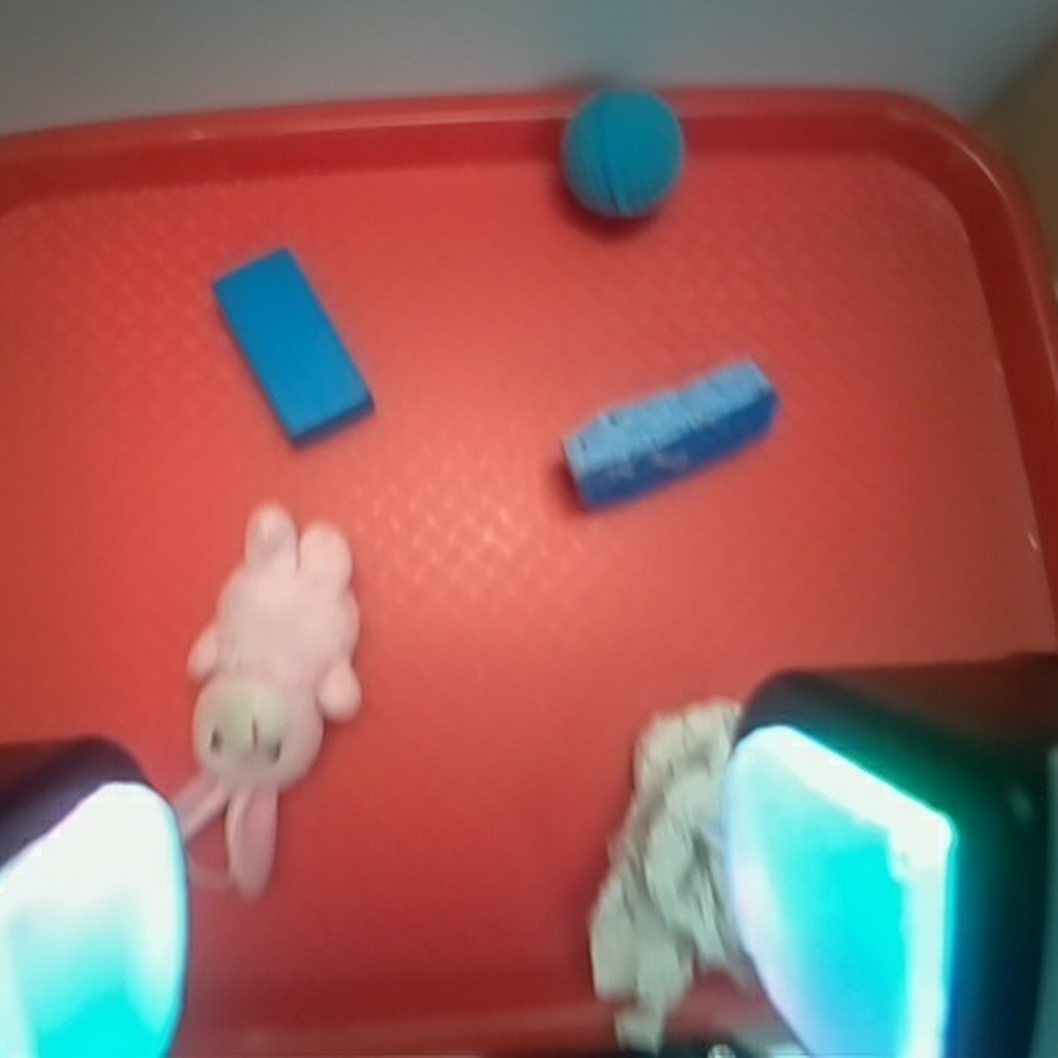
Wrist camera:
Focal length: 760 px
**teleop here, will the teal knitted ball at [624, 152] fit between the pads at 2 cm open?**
no

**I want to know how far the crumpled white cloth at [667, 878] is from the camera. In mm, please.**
205 mm

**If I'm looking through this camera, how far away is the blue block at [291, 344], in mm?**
241 mm

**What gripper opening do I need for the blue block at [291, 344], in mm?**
29 mm

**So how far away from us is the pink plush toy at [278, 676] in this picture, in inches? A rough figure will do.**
8 in

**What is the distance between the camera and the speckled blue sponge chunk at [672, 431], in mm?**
229 mm

